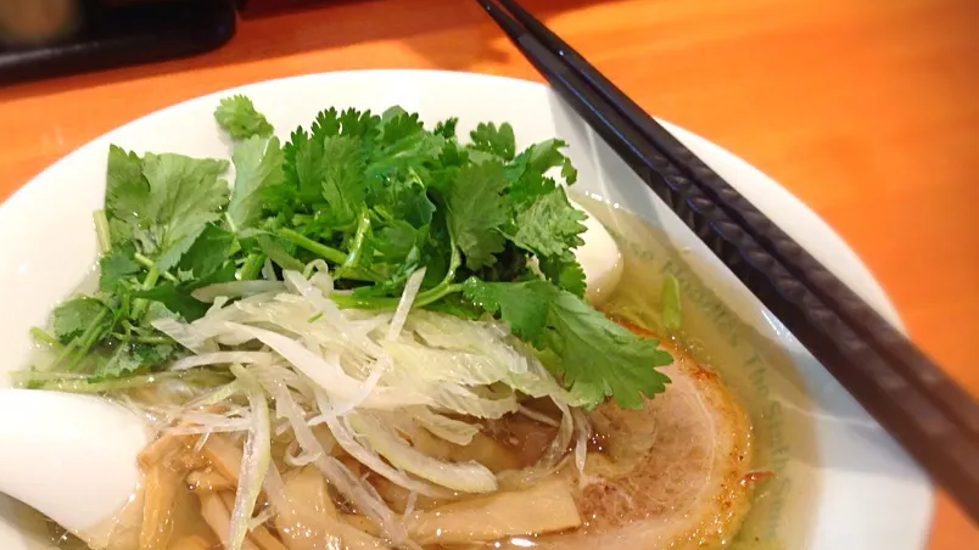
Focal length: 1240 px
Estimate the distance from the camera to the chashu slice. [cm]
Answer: That's 28.6 cm.
